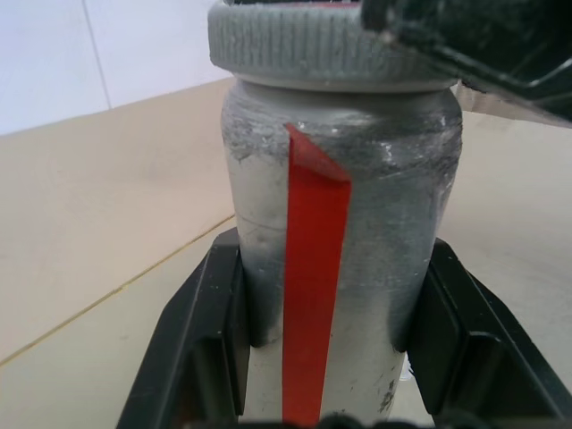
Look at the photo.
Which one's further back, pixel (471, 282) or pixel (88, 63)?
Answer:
pixel (88, 63)
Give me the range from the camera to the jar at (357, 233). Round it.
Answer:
approximately 6 centimeters
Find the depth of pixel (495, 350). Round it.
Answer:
approximately 6 centimeters
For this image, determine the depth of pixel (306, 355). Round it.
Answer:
approximately 7 centimeters
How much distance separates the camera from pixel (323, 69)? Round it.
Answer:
approximately 5 centimeters
